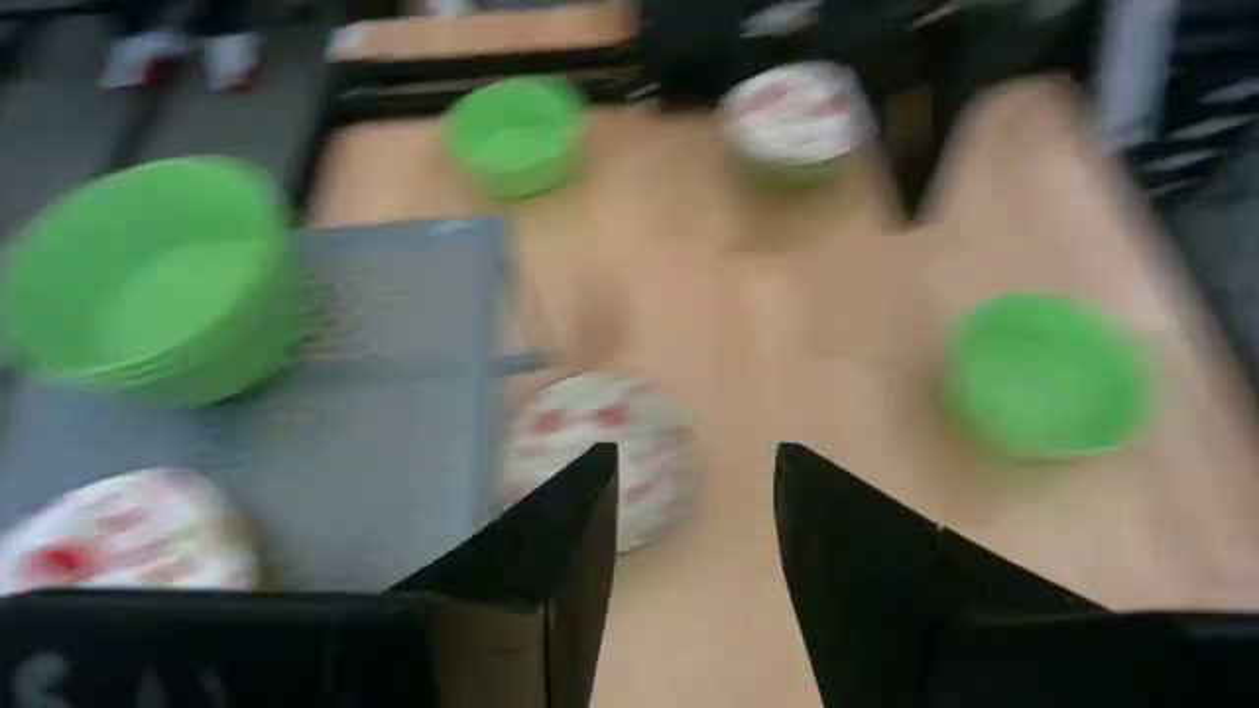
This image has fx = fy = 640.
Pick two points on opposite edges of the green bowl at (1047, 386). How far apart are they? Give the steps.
True span ≈ 12.3 cm
Edge pixels: (947, 377), (1149, 377)
Apparent span = 1149 − 947 = 202 px
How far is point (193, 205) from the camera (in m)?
0.324
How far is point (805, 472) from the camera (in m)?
0.093
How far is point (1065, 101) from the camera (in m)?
0.613
